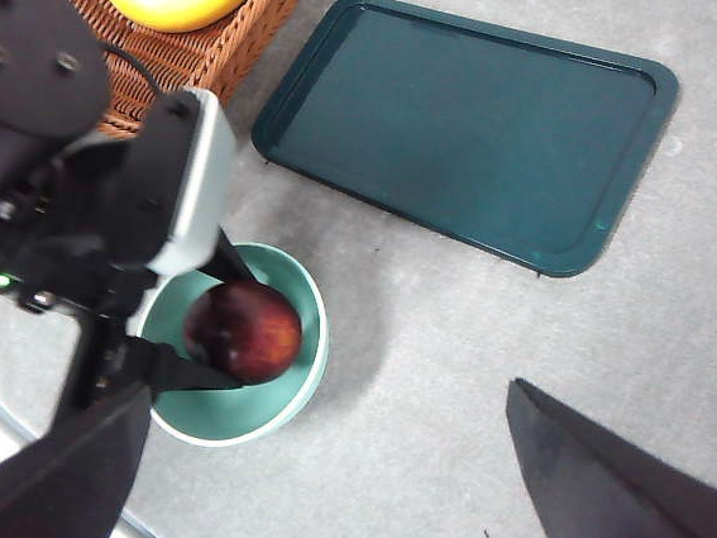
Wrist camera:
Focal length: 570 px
Which direction, up or down in its own view, must the hand go to point right at the dark teal tray at column 471, row 125? Reply in plain English.
Answer:
In image space, the end effector points at the dark teal tray at column 471, row 125 after moving up.
How far ahead of the fingertips, in the direction they point, is the dark teal tray at column 471, row 125? I need it in mm. Reply in plain English.
Answer:
Along the gripper's pointing direction, the dark teal tray at column 471, row 125 lies ahead of the fingertips by 302 millimetres.
What's the spacing between the jaw tips and the bowl at column 304, row 370? I need it in mm. Reply in plain English.
Answer:
The distance separating the bowl at column 304, row 370 from the fingertips is 228 millimetres.
how far forward along the tool axis is the plum at column 245, row 329 relative to the finger tips
I need it in mm. Reply in plain English.
Answer:
The approach-axis offset between the TCP and the plum at column 245, row 329 is 165 millimetres.
Relative to where the hand is now, is the dark teal tray at column 471, row 125 left or right? Reply in plain English.
Answer:
From the hand's current position, the dark teal tray at column 471, row 125 is to the right.
From the wrist camera view, is the plum at column 245, row 329 on the gripper's left side? Write 1 for yes and 0 for no.
Answer:
1
